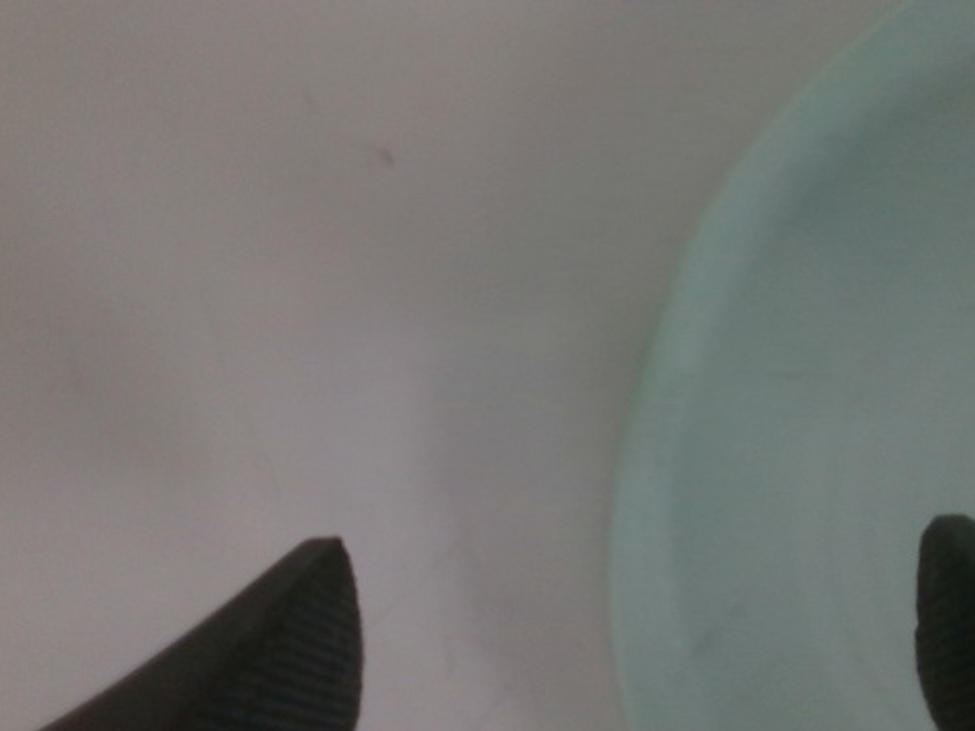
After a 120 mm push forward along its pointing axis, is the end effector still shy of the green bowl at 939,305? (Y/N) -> N
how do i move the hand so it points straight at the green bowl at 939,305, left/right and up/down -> About 55 mm right and 22 mm up.
